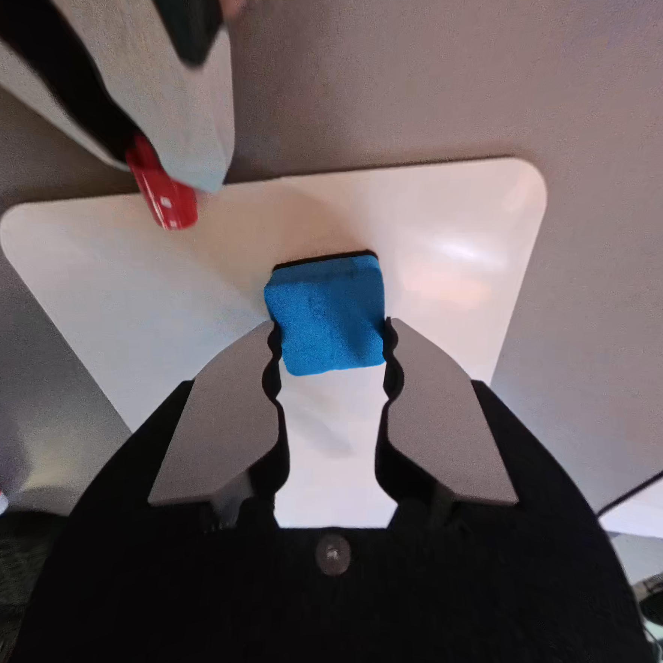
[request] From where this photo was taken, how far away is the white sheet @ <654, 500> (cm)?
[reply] ~26.5 cm
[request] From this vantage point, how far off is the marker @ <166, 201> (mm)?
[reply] ~105 mm
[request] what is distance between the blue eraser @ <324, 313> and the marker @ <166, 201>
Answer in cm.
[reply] ~7.0 cm
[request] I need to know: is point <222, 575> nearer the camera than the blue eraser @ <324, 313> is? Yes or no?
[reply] Yes
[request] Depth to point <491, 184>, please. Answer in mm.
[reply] ~125 mm
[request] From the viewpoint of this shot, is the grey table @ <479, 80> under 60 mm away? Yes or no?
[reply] No
